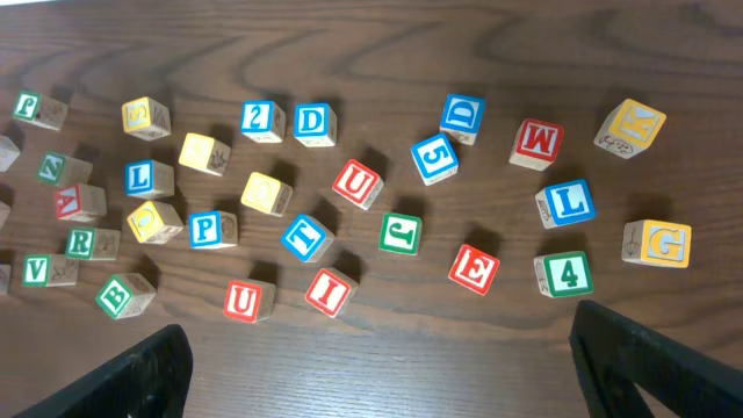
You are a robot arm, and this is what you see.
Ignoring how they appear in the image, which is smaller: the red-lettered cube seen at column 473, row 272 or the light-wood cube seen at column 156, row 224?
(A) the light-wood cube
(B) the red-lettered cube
(B) the red-lettered cube
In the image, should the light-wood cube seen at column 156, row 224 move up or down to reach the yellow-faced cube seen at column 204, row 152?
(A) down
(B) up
(B) up
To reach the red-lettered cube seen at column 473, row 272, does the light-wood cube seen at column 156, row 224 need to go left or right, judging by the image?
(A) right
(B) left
(A) right
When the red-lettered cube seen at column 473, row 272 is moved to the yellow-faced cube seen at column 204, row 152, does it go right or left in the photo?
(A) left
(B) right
(A) left
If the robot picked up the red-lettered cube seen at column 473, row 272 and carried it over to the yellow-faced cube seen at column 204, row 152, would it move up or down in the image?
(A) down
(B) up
(B) up
